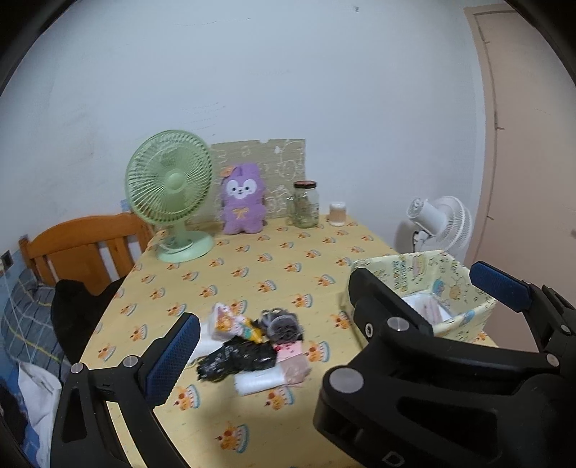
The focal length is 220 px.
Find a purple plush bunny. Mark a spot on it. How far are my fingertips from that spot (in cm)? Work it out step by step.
Where the fingertips would meet: at (289, 309), depth ≈ 13.1 cm
Purple plush bunny: at (243, 185), depth ≈ 63.7 cm
Forward = object depth − fingertip depth = 63.7 − 13.1 = 50.6 cm
Right of the fingertips ≈ -14.1 cm
Down from the fingertips ≈ -23.2 cm
Straight-line distance = √(forward² + right² + down²) = √(50.6² + (-14.1)² + (-23.2)²) = 57.4 cm
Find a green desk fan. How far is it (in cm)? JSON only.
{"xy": [169, 172], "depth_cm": 39.3}
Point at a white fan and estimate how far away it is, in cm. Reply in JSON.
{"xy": [445, 220], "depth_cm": 70.6}
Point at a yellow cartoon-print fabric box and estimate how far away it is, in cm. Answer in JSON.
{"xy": [435, 272], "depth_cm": 35.6}
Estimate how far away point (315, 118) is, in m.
0.650
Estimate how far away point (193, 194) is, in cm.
46.2
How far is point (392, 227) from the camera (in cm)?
90.5
